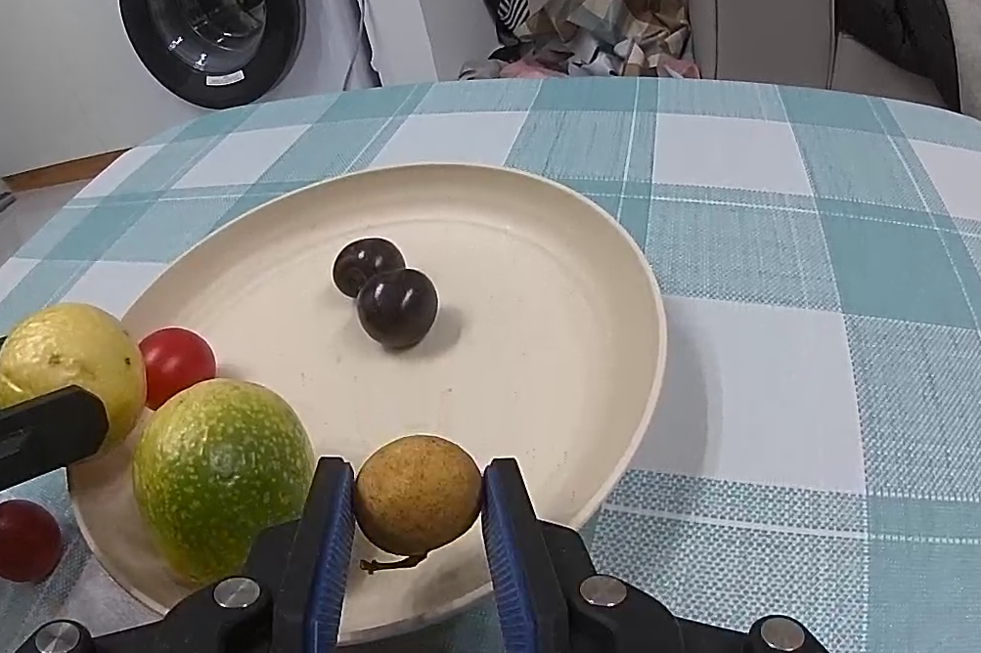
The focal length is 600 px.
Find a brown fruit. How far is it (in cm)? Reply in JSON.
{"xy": [417, 488], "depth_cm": 10.7}
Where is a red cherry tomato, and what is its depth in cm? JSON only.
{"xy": [21, 537], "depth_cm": 15.6}
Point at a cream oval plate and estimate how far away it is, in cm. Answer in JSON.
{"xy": [542, 356], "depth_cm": 18.5}
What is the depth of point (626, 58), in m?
1.119
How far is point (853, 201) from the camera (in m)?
0.208
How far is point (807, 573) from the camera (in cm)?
11.7
